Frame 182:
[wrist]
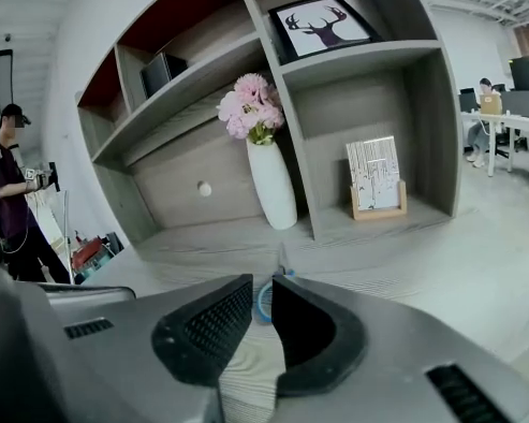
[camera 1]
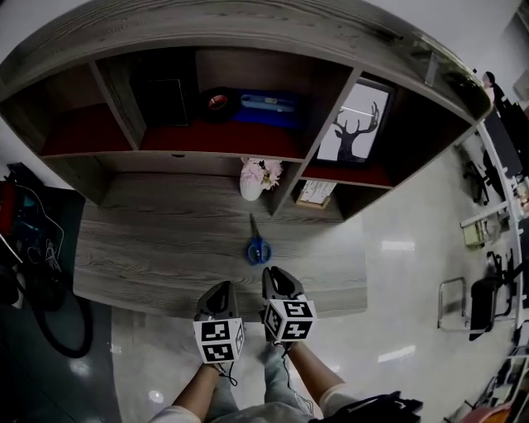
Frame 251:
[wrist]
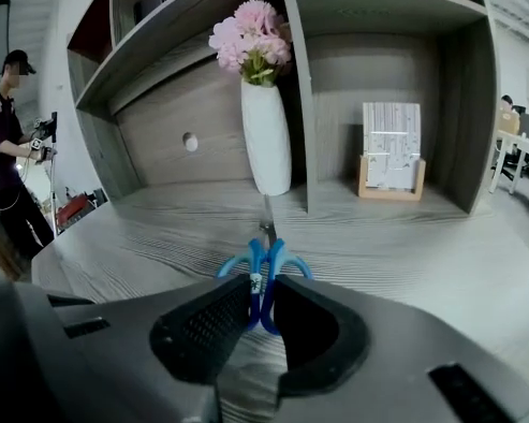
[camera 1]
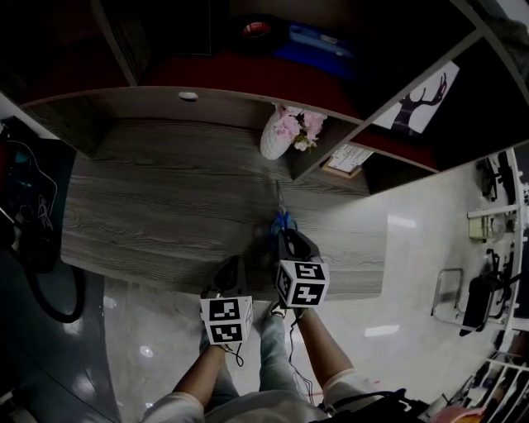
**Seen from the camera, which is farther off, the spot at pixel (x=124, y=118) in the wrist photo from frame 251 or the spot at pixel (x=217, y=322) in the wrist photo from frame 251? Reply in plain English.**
The spot at pixel (x=124, y=118) in the wrist photo from frame 251, I'd say.

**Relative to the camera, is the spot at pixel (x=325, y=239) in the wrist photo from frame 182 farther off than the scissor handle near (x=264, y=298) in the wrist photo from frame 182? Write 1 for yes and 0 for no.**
1

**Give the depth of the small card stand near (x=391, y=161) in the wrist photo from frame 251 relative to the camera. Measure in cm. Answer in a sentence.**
The camera is 20.4 cm from the small card stand near (x=391, y=161) in the wrist photo from frame 251.

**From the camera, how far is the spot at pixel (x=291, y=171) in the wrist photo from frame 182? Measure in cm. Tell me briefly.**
The depth is 36.4 cm.

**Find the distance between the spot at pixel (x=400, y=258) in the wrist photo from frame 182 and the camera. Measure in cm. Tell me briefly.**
It's about 18.3 cm away.

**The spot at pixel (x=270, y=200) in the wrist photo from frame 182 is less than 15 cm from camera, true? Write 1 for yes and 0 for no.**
0

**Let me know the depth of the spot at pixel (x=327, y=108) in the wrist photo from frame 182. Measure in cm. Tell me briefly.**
Maybe 28.3 cm.

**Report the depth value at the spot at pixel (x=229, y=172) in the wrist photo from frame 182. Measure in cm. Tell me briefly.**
It's about 41.2 cm away.

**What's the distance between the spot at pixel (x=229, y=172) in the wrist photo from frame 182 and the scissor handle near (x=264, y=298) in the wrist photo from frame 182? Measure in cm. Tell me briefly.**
It comes to 31.6 cm.

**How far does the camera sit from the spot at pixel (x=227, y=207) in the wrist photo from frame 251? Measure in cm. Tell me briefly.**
I'd say 27.9 cm.

